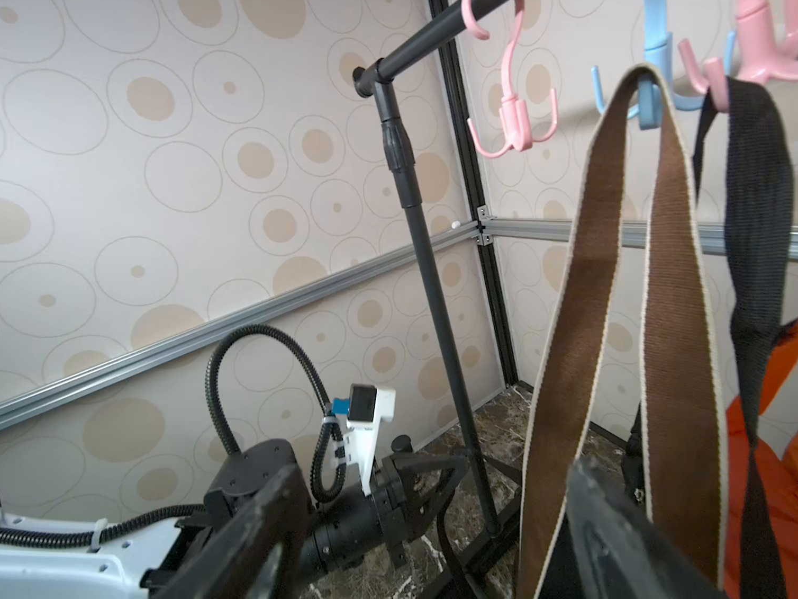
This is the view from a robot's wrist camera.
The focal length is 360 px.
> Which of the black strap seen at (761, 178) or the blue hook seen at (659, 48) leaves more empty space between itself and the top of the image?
the black strap
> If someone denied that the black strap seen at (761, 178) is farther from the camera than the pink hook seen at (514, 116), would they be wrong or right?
right
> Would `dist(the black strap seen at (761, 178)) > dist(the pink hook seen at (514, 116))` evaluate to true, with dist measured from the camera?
no
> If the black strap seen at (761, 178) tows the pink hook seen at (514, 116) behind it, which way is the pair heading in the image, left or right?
right
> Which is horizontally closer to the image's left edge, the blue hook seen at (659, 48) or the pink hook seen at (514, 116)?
the pink hook
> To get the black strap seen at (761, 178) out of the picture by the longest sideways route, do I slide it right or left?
left
